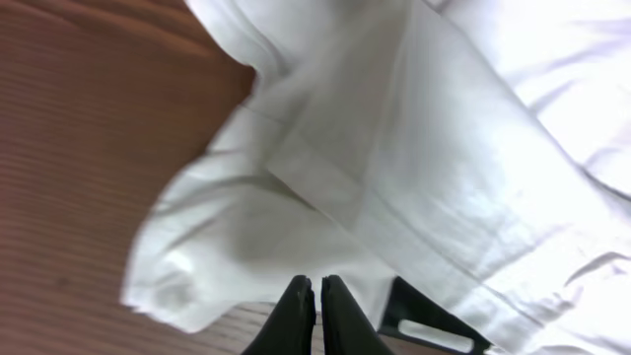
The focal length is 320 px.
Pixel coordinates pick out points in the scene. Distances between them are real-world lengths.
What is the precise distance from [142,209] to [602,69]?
0.875 feet

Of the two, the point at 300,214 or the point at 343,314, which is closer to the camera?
the point at 343,314

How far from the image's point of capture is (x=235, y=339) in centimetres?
17.9

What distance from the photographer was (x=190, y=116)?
17.2 cm

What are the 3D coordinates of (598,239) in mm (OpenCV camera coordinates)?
(158, 34, 178)

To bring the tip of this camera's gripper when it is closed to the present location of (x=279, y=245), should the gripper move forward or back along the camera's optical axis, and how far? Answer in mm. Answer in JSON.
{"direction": "forward", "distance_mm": 70}

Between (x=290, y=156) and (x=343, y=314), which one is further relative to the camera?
(x=290, y=156)

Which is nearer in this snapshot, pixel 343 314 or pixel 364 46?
pixel 343 314

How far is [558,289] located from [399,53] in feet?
0.515

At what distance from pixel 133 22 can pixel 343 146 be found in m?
0.130

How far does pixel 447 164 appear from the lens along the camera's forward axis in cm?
16.9

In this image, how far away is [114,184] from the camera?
0.566ft

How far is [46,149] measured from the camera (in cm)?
17.0

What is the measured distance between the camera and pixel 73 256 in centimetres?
17.4

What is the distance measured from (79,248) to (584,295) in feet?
0.925

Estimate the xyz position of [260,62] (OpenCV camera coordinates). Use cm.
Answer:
(-3.1, -6.2, 17.1)

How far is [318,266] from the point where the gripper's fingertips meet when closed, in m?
0.070

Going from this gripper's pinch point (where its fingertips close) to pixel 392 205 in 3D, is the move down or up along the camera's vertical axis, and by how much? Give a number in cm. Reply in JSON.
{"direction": "up", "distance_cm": 1.9}

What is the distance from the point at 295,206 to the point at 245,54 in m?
0.085

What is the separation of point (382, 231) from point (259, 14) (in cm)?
13.2

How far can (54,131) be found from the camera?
0.170 m

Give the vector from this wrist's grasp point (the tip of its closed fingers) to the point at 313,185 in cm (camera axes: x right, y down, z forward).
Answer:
(-0.2, -3.0, 7.1)

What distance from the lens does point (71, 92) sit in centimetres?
16.9

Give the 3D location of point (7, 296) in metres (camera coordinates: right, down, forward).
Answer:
(-0.170, 0.065, 0.174)

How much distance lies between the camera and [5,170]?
17.0cm
